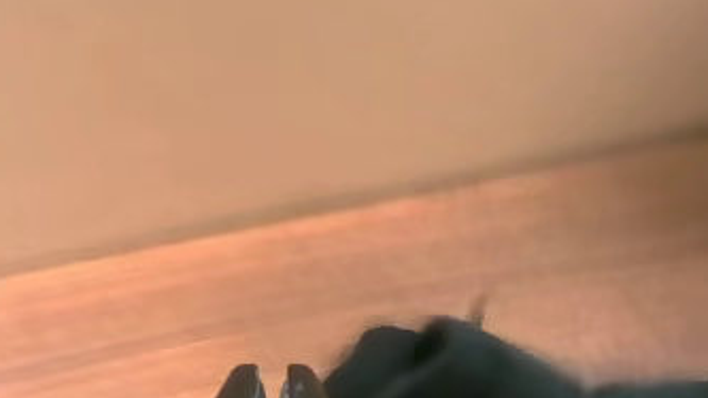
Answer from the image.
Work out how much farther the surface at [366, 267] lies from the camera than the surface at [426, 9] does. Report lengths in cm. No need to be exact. 7 cm
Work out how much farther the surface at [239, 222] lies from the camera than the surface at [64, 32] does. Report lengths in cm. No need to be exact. 18 cm
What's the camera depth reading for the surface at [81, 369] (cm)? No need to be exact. 46 cm
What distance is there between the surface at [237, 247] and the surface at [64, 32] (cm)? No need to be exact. 23 cm
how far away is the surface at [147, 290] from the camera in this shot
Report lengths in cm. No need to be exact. 51 cm
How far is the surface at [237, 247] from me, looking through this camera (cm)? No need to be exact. 55 cm
